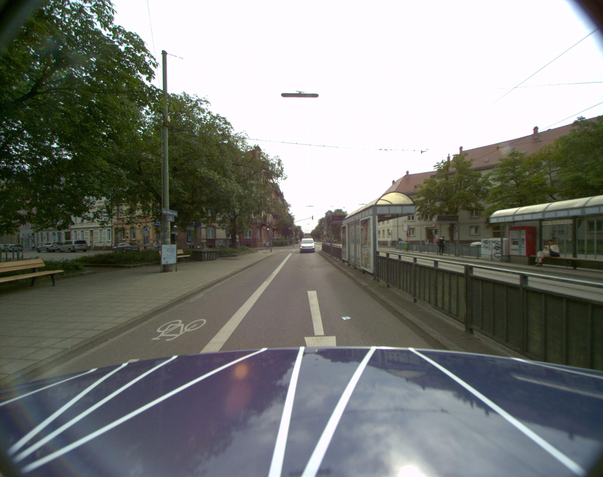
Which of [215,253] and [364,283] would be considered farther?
[215,253]

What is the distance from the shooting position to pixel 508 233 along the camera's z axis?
38.9ft

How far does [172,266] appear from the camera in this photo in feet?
31.8

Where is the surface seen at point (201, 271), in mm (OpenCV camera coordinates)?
(-5187, 1567, 10899)

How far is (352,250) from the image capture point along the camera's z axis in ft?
31.9

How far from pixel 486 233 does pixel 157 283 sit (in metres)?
45.9

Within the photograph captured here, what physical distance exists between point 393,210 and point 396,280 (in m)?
2.55

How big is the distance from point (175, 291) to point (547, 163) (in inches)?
1591

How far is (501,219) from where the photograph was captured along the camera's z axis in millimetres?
11222

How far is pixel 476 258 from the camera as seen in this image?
1452 centimetres

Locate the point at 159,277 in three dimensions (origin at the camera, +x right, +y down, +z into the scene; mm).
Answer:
(-5987, 1557, 8882)

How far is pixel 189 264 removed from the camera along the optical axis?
43.6 feet

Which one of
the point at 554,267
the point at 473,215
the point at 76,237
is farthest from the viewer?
the point at 76,237

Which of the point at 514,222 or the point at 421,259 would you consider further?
the point at 421,259

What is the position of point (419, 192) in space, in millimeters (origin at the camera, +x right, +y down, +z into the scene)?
(20806, -8680, 37812)

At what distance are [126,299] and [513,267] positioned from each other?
15.6 meters

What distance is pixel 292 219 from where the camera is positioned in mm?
56156

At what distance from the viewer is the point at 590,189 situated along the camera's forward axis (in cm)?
1717

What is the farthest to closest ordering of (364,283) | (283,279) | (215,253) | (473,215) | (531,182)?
(473,215) → (531,182) → (215,253) → (283,279) → (364,283)

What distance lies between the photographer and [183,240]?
31990 mm

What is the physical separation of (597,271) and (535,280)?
322 cm

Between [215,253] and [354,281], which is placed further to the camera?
[215,253]

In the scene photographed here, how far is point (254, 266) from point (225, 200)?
4.62m
